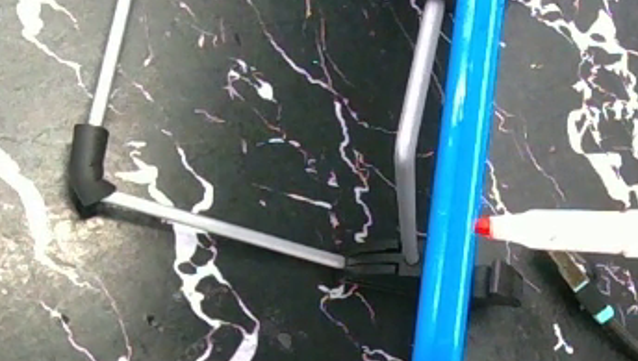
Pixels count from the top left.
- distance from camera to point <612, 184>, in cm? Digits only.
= 36.5
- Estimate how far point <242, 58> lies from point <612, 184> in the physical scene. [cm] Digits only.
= 17.9
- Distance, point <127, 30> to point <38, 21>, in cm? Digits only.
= 2.8
